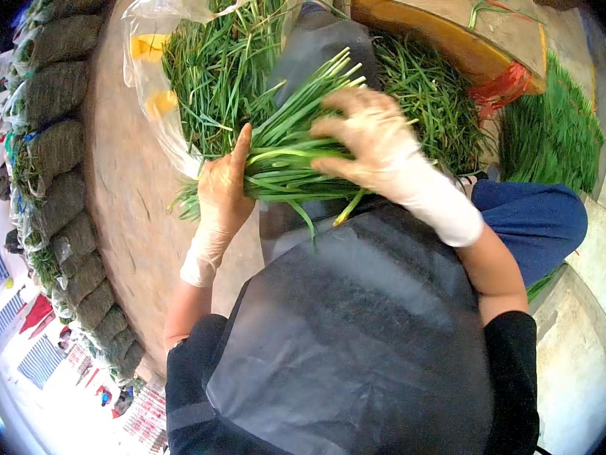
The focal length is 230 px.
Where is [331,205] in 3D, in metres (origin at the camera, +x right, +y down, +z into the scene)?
(0.045, -0.034, 0.363)

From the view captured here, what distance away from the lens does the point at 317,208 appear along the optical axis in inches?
14.20

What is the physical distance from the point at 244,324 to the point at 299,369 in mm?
73

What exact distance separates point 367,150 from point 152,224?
1.17m

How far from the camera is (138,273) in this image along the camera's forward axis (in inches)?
49.83

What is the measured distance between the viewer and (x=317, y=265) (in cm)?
27.9

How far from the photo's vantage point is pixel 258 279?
0.27 m

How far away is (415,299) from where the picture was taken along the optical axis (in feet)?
0.69

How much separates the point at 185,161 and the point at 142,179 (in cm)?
66.0

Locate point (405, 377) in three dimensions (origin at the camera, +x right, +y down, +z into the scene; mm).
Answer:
(82, 121, 145)

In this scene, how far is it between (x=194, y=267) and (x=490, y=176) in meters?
0.90

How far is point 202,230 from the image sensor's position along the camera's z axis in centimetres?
31.2

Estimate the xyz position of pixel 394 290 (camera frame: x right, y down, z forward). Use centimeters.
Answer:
(9.8, 6.7, 22.8)

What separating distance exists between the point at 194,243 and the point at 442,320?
334 millimetres

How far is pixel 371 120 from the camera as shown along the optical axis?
0.21 meters

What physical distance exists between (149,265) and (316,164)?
135.5 cm

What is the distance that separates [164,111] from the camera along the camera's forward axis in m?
0.47

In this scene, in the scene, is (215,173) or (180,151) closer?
(215,173)

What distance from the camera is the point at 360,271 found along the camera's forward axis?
0.847ft
